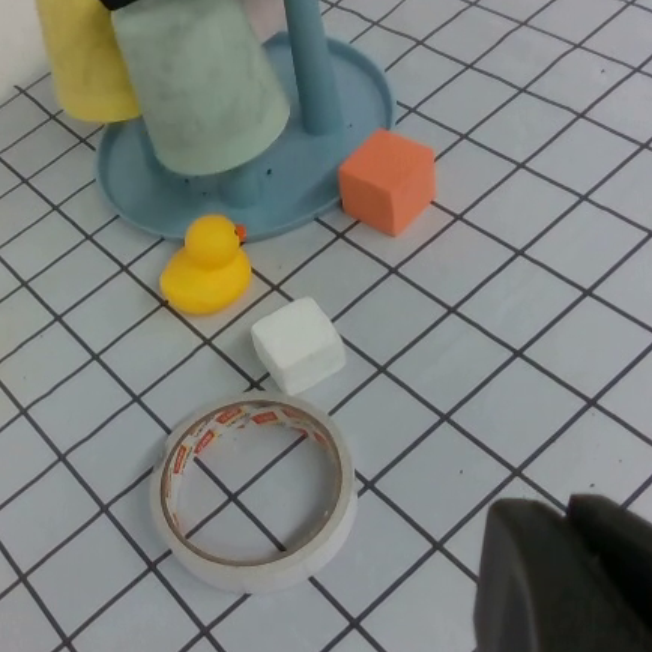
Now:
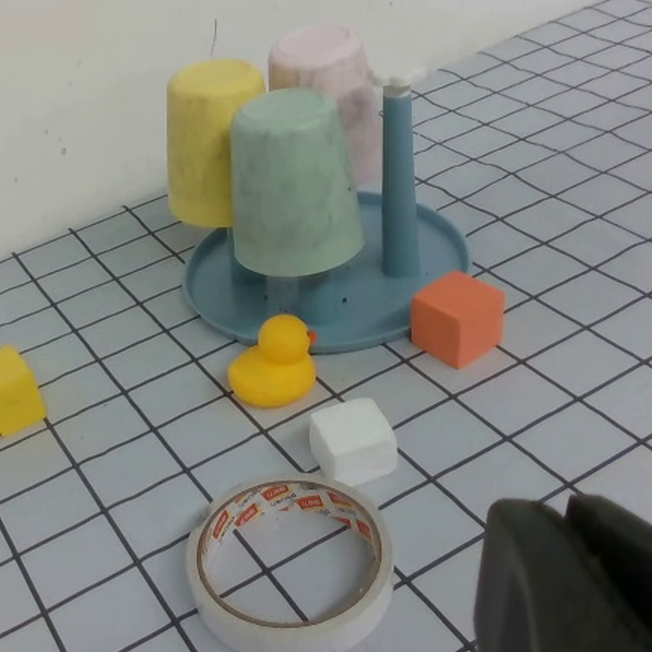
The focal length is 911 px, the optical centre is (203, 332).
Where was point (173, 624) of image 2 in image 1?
[150, 569]
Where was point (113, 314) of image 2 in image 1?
[30, 225]
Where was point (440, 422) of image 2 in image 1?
[384, 302]
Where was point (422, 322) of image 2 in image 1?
[352, 194]
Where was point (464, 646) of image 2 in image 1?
[433, 547]
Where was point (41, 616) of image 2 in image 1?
[20, 582]
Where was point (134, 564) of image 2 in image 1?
[101, 511]
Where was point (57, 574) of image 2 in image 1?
[28, 534]
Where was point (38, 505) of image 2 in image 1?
out of view
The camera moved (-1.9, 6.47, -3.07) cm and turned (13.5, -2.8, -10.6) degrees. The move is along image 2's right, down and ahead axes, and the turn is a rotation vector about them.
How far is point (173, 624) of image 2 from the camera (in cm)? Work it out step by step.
In image 1: (150, 569)
Lens distortion: small
With the camera's turn undone = (150, 569) rotated by (-13.5, 2.8, 10.6) degrees = (124, 804)
Shift in y = 804 - 624 = 180 px
Pixels from centre = 804 - 332 = 472 px
Depth = (focal length * move down - pixels from centre * move ahead) / shift = (911 * 6.47 - 472 * (-3.07)) / 180 = (5894.17 - (-1449.04)) / 180 = 7343.21 / 180 = 40.8 cm
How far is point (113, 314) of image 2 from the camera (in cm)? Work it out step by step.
In image 1: (30, 225)
Lens distortion: small
With the camera's turn undone = (30, 225) rotated by (-13.5, 2.8, 10.6) degrees = (79, 414)
Shift in y = 414 - 314 = 100 px
Pixels from centre = 414 - 332 = 82 px
Depth = (focal length * move down - pixels from centre * move ahead) / shift = (911 * 6.47 - 82 * (-3.07)) / 100 = (5894.17 - (-251.74)) / 100 = 6145.91 / 100 = 61.5 cm
